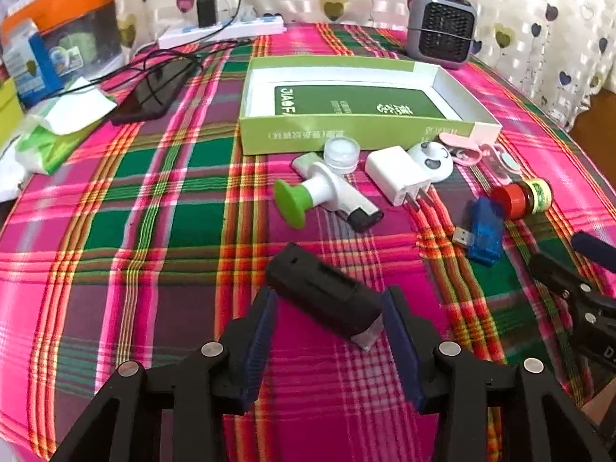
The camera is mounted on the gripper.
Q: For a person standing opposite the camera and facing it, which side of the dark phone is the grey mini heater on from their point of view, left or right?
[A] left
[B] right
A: [A] left
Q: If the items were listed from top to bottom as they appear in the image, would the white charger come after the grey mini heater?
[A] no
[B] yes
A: [B] yes
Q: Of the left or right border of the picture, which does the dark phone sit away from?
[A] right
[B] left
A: [A] right
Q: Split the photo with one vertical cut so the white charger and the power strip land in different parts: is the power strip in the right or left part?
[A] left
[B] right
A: [A] left
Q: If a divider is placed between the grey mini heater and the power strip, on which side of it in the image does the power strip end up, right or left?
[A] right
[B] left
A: [B] left
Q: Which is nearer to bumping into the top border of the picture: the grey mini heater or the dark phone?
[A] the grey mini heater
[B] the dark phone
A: [A] the grey mini heater
